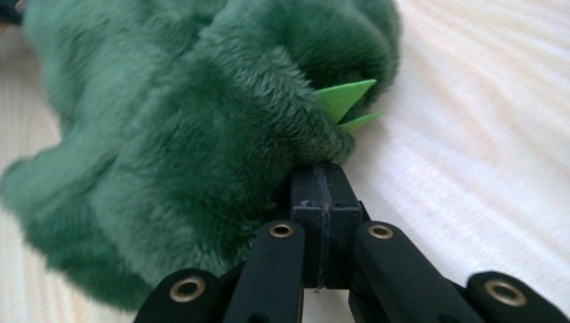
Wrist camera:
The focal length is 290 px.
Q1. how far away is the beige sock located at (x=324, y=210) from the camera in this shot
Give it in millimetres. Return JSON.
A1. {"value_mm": null}

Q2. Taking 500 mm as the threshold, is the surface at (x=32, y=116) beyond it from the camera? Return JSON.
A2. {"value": false}

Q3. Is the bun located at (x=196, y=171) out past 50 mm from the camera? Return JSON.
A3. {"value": null}

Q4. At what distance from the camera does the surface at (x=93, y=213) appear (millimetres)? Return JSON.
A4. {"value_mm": 80}

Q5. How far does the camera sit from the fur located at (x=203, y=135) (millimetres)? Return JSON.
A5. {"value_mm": 77}

